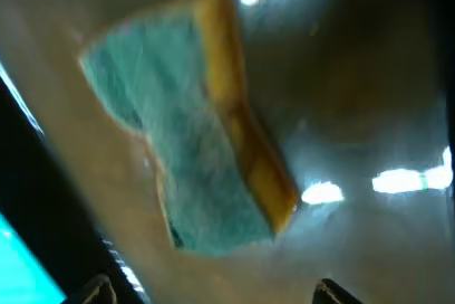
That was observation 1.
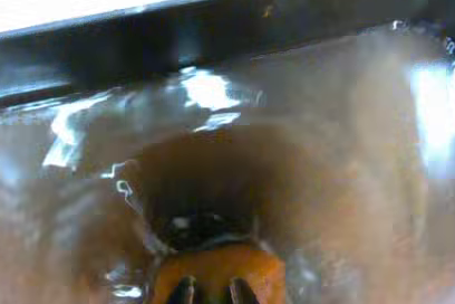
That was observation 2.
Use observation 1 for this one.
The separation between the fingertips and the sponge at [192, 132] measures 5.6 centimetres.
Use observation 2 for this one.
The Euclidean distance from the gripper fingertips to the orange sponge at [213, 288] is 0.6 centimetres.
